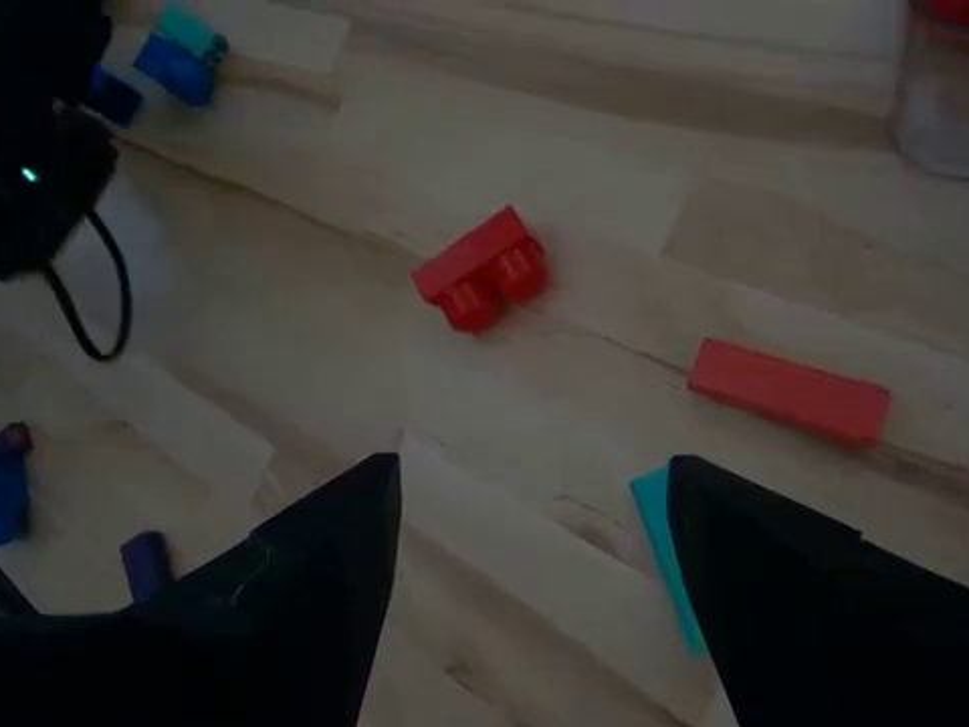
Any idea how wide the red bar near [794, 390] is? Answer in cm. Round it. 3 centimetres.
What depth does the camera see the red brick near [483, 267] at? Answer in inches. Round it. 13 inches.
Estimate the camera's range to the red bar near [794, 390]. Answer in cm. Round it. 27 centimetres.
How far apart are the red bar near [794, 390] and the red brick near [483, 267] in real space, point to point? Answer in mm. 153 millimetres.
